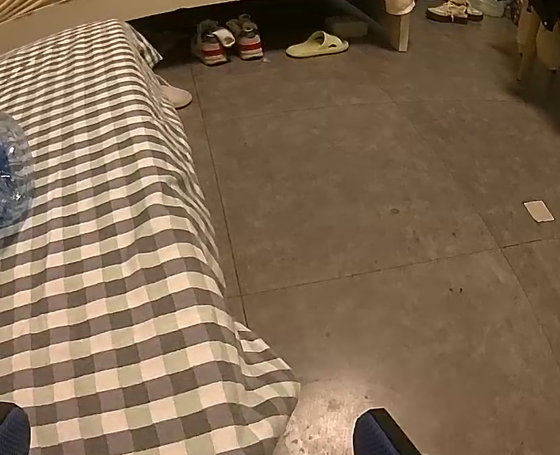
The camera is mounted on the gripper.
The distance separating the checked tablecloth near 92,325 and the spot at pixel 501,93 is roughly 164 cm.
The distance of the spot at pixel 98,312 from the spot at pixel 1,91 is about 33 cm.
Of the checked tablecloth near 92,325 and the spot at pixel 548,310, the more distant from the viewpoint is the spot at pixel 548,310.
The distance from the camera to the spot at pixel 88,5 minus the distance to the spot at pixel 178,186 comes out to 89 cm.
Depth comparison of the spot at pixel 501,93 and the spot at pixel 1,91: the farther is the spot at pixel 501,93.
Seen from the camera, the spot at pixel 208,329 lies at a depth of 17 cm.
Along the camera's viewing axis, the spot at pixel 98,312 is 18 cm out.
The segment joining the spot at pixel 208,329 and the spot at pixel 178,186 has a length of 10 cm.
